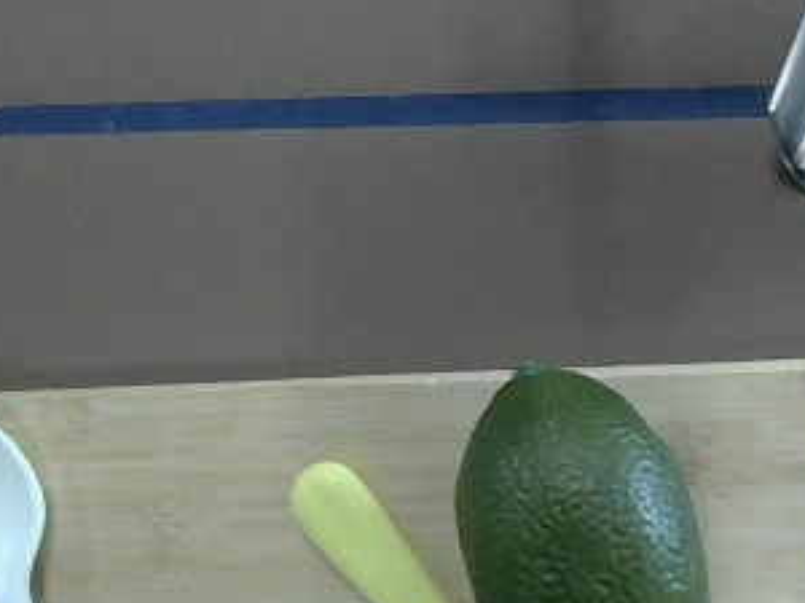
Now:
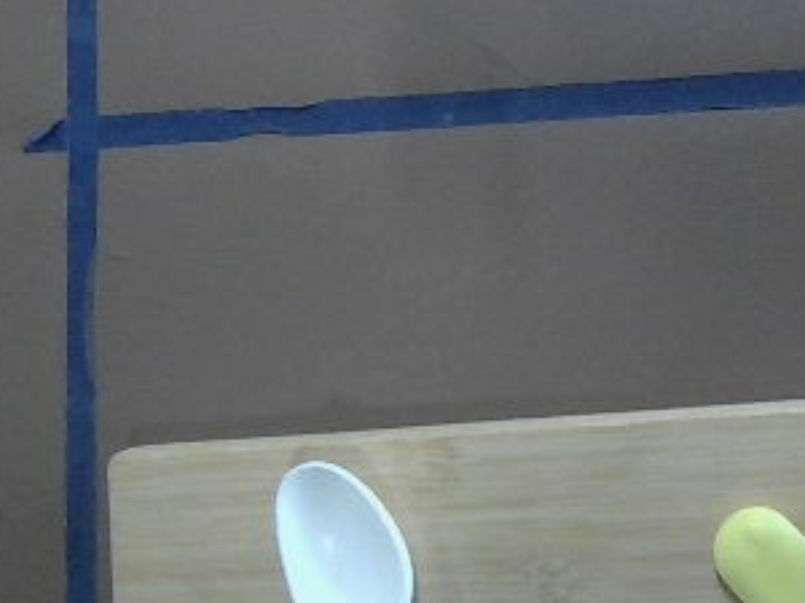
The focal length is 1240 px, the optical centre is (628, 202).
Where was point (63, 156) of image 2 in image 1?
out of view
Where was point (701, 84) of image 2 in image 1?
[323, 105]
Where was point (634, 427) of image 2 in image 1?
[239, 393]
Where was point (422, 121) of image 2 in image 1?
[89, 127]
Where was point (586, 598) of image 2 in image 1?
[190, 536]
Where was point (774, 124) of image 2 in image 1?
[380, 142]
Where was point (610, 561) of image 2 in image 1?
[212, 505]
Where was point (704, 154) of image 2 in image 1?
[321, 164]
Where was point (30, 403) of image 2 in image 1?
out of view
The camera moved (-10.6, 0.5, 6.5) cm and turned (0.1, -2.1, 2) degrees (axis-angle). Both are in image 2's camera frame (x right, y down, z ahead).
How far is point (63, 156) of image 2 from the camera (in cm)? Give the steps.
In image 1: out of view, so can't triangulate
Depth by eye: about 37.1 cm
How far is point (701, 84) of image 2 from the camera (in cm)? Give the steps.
In image 1: (323, 105)
Lens distortion: small
Corrected for the turn = (323, 105) rotated by (-0.1, 2.1, -2) degrees = (368, 118)
Shift in x = 368 - 701 = -333 px
Pixels from centre = 368 - 628 = -260 px
Depth = (focal length * move right - pixels from centre * move ahead) / shift = (1240 * (-10.6) - (-260) * 6.5) / (-333) = (-13144 - (-1690)) / (-333) = -11454 / (-333) = 34.4 cm
